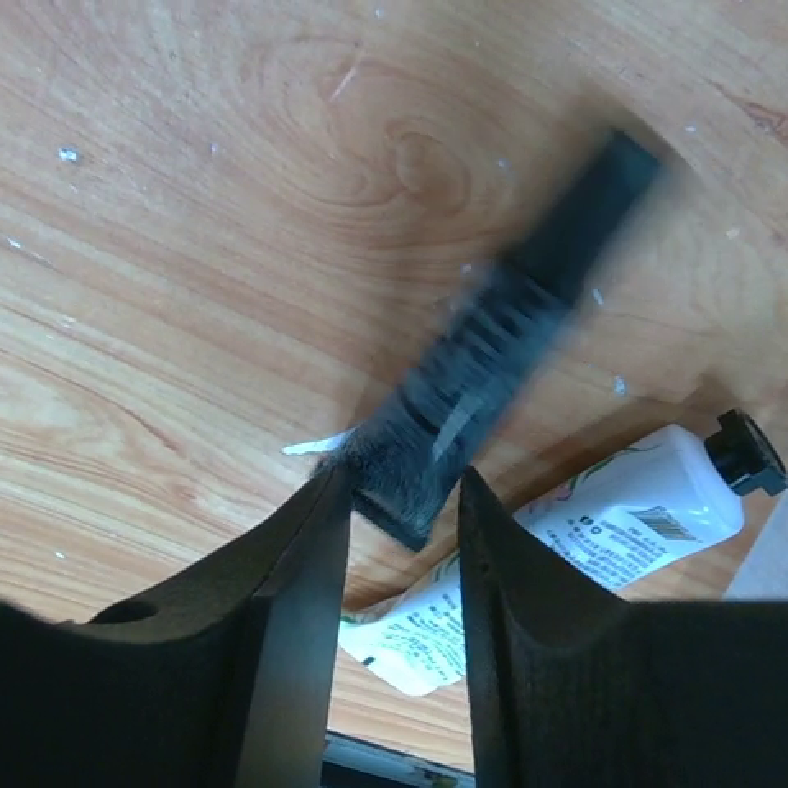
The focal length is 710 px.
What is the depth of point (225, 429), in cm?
15.0
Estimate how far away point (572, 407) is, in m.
0.15
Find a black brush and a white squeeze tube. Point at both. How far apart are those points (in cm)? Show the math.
Black brush: pixel (411, 447), depth ~ 13.8 cm
White squeeze tube: pixel (649, 508), depth ~ 13.5 cm
Offset across the image ~ 4.7 cm
Depth offset = 13.8 - 13.5 = 0.3 cm
Straight-line distance = sqrt(offset across the image**2 + depth offset**2) = sqrt(4.7**2 + 0.3**2) = 4.7 cm
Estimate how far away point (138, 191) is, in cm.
12.1
